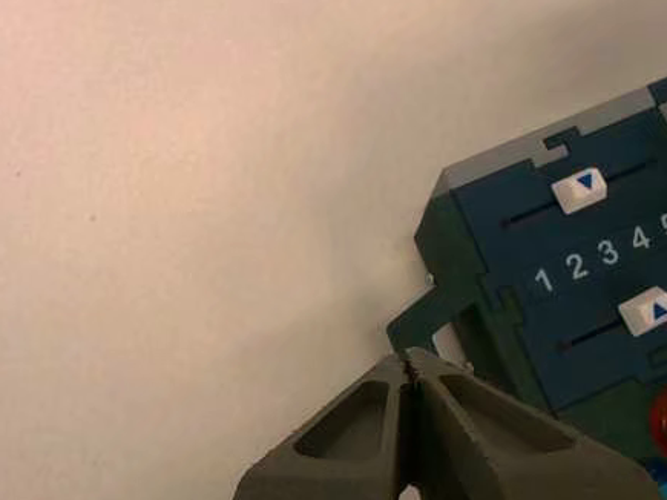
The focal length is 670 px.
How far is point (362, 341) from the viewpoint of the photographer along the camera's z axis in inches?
13.89

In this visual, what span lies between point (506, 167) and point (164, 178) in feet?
0.63

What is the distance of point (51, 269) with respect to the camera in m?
0.36

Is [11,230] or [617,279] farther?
[11,230]

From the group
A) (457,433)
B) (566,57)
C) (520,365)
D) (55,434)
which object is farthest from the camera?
(566,57)

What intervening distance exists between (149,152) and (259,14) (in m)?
0.10

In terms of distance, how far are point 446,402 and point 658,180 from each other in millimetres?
217

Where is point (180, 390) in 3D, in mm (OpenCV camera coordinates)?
(-80, 74, 351)

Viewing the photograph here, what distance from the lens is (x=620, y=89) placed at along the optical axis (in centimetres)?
37.6

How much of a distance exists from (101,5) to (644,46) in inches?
12.48

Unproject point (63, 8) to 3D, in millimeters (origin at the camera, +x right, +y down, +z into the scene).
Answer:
(-156, -141, 395)

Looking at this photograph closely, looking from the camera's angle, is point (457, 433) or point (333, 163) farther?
point (333, 163)

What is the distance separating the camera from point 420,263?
36.0 cm

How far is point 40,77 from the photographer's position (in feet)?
1.27

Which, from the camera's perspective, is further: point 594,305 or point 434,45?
point 434,45

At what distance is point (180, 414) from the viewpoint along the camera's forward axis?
348 mm

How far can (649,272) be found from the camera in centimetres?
26.9

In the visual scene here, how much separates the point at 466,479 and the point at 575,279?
0.20 meters

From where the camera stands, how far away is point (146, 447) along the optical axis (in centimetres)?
34.6

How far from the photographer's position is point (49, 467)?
0.34 metres

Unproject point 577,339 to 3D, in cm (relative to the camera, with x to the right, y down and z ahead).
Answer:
(9.9, 3.7, 26.4)

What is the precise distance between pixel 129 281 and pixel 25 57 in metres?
0.15

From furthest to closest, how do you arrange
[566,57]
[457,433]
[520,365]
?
[566,57], [520,365], [457,433]
